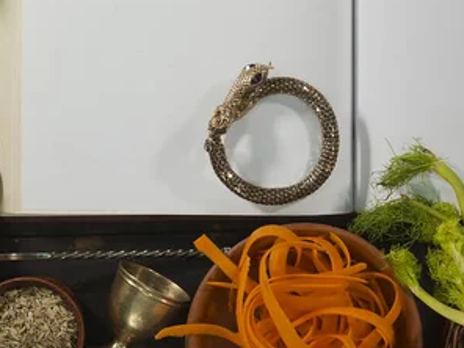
> Would the silver bangle go between two walls 4 inches apart?
[1] No [2] Yes
[2]
> From the camera, how far is the silver bangle?
[1] 25 inches [2] 76 inches [3] 44 inches [4] 132 inches
[1]
